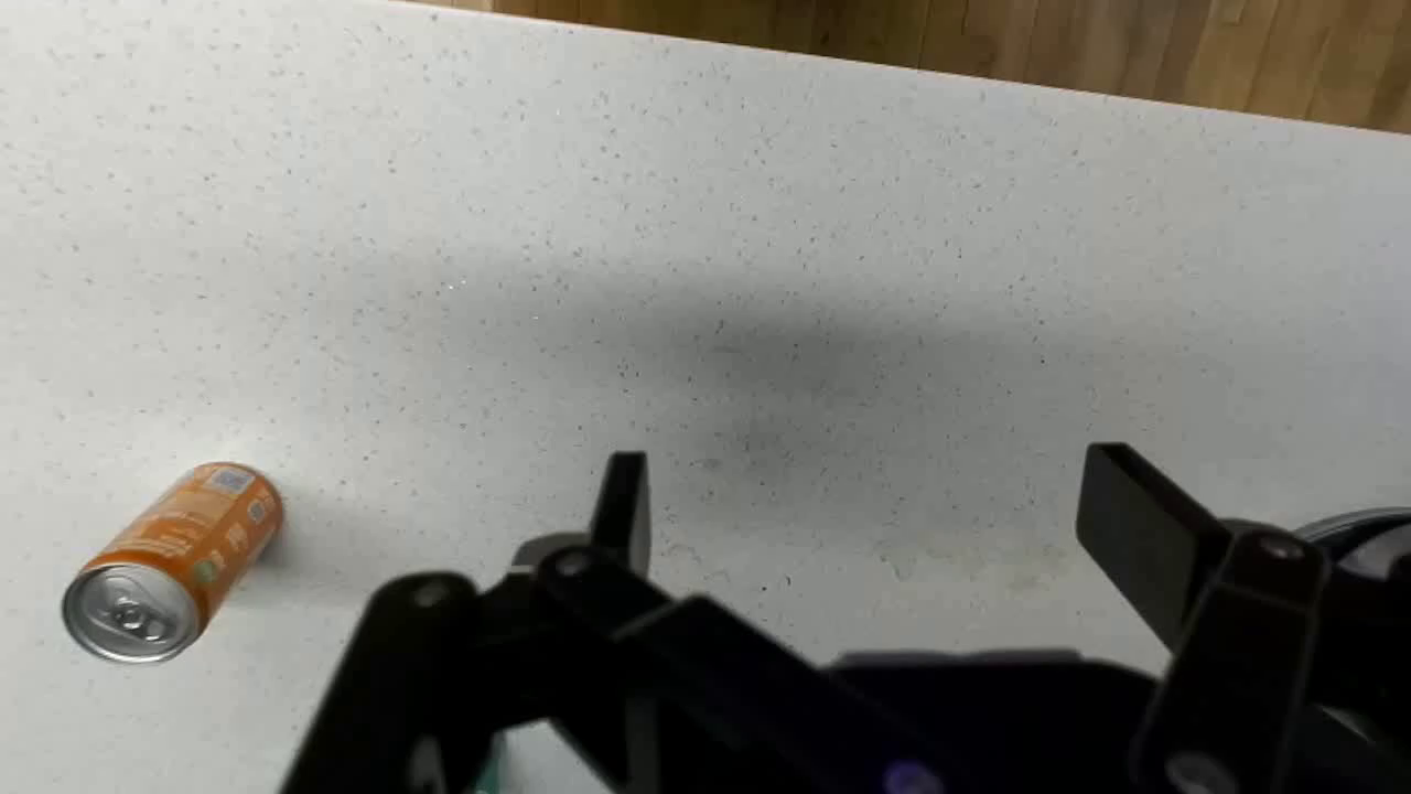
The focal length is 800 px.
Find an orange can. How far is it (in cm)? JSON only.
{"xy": [175, 561], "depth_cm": 35.9}
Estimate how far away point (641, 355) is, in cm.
45.5
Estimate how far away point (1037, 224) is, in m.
0.460
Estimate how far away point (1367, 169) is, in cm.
47.7
